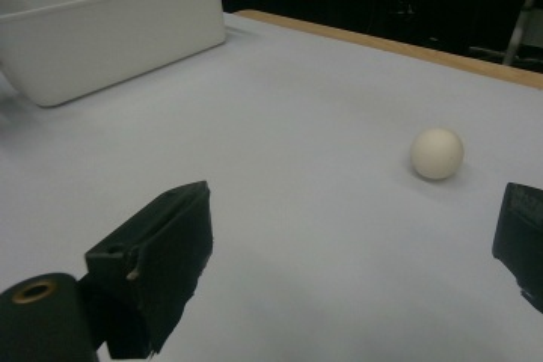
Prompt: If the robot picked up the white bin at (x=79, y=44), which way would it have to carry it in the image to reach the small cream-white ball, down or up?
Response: Down.

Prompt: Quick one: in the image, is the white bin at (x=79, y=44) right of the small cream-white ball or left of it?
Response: Left.

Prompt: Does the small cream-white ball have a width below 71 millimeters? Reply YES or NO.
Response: YES.

